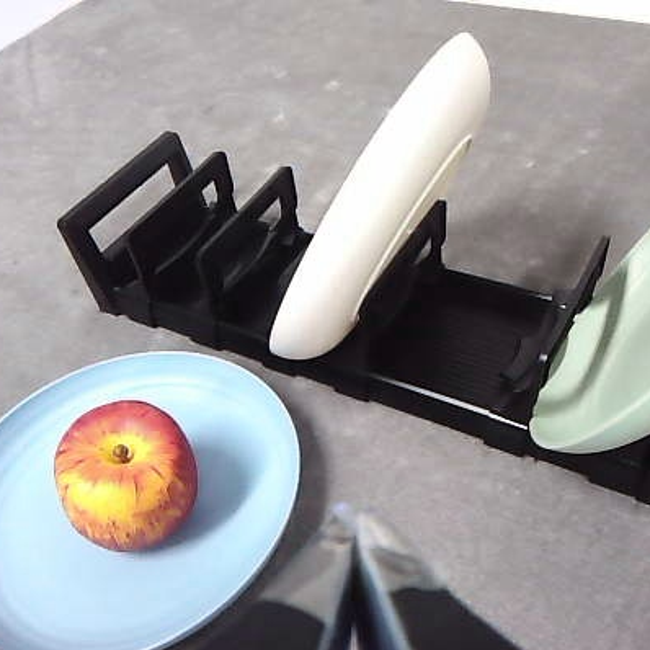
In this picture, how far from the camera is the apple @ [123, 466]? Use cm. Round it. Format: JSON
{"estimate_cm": 36}
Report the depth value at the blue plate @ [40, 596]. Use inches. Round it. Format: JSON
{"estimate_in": 15}
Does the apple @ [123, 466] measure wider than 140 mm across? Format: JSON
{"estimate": false}
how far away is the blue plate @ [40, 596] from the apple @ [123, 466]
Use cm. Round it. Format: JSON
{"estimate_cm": 9}
